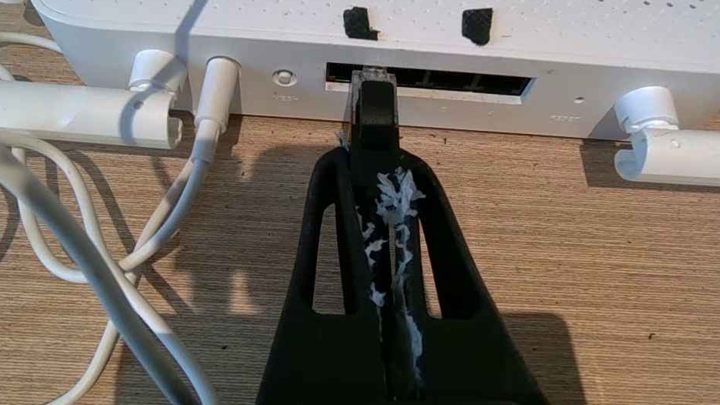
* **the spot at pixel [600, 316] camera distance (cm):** 13.4
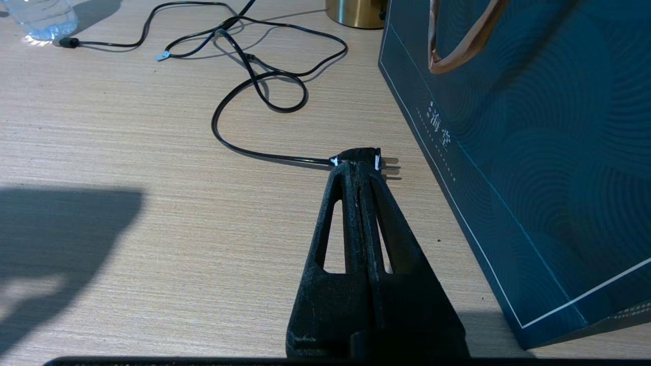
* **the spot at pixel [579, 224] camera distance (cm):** 15.1
